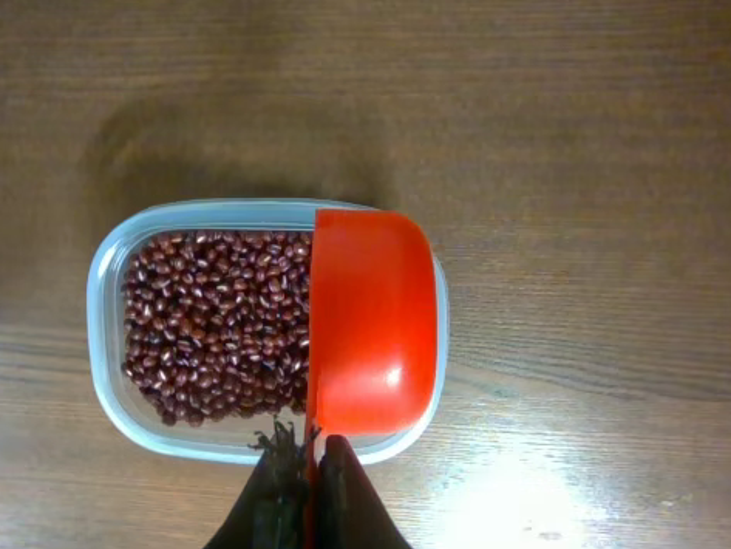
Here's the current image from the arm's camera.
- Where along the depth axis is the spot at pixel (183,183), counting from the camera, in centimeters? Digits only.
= 28.0
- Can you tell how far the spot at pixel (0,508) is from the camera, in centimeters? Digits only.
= 30.9
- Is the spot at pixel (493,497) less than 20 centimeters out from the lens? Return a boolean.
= false
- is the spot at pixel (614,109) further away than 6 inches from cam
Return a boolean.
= true
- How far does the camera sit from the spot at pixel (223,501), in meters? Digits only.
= 0.308
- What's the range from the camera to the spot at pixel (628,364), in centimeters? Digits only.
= 29.8
